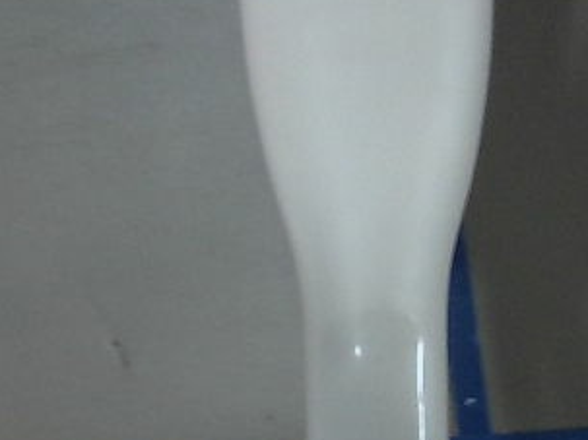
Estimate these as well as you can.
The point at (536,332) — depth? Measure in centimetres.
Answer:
25
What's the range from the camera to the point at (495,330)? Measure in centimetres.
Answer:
25
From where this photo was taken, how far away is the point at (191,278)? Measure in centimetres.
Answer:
26
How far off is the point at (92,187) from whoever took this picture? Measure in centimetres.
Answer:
25
